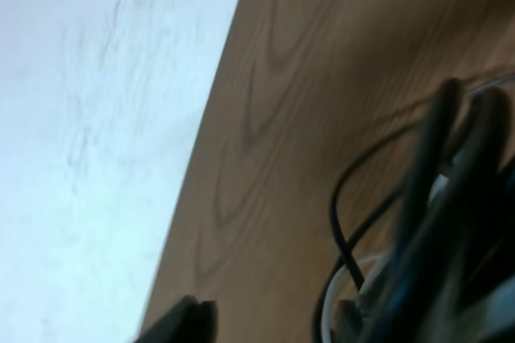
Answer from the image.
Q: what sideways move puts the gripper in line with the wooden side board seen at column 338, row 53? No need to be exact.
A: The side-to-side move that centers the gripper on the wooden side board seen at column 338, row 53 is 6 centimetres to the right.
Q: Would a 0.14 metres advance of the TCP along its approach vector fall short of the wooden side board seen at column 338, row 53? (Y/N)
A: Y
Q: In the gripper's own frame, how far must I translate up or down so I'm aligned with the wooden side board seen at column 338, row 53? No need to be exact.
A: The gripper's vertical error to the wooden side board seen at column 338, row 53, expressed in its own frame, is 4 centimetres up.
